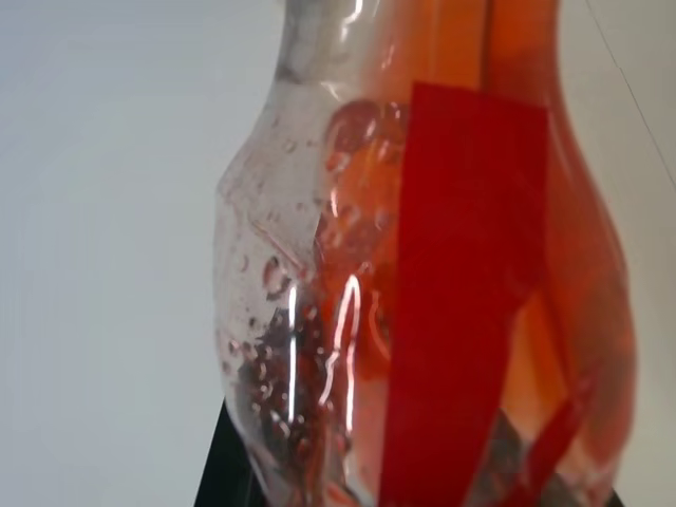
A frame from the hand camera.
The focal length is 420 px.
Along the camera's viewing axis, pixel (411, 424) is 8.4 centimeters out.
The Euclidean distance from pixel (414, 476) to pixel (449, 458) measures 0.7 centimeters.
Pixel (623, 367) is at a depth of 21.4 centimeters.
